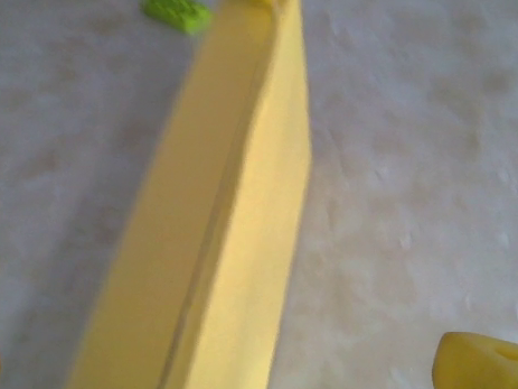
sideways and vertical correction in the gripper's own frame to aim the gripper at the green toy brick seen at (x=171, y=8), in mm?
39 mm left, 47 mm up.
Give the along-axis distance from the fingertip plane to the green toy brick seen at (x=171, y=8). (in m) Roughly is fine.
Approximately 0.36 m.
